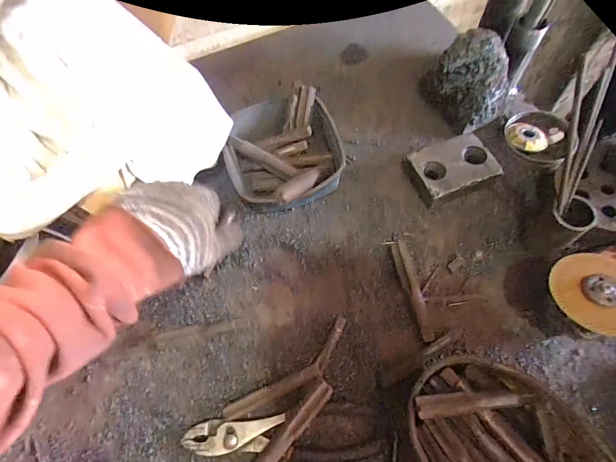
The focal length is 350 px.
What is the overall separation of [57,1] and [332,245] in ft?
1.230

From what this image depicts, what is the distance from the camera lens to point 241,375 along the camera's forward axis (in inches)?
15.60

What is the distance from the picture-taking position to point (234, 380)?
0.395 meters

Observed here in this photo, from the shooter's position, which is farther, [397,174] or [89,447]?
[397,174]

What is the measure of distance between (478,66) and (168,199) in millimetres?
396

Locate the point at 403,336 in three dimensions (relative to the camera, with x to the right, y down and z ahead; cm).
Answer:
(10.7, 11.7, 39.6)

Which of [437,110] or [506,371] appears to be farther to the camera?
[437,110]

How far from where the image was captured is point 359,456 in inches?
13.79

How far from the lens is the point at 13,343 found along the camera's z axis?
21.1 cm

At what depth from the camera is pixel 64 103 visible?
367mm

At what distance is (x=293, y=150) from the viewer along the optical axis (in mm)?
466

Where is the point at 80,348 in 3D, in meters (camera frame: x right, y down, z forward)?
(-0.163, 0.084, 0.254)

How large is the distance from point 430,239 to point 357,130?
197mm

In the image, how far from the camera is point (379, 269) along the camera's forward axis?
43.2cm

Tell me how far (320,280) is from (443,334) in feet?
0.498

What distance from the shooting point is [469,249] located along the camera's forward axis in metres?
0.434

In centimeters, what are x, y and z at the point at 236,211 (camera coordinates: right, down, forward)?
(-9.7, -2.6, 47.7)

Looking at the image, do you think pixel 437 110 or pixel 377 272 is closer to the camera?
pixel 377 272

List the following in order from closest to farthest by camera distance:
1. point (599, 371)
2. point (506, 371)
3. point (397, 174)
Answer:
point (506, 371)
point (599, 371)
point (397, 174)

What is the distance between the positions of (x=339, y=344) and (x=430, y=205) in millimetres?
207

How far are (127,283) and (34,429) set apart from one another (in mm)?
262

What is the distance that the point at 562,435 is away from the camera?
11.81 inches

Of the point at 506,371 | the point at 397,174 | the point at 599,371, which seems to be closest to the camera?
the point at 506,371
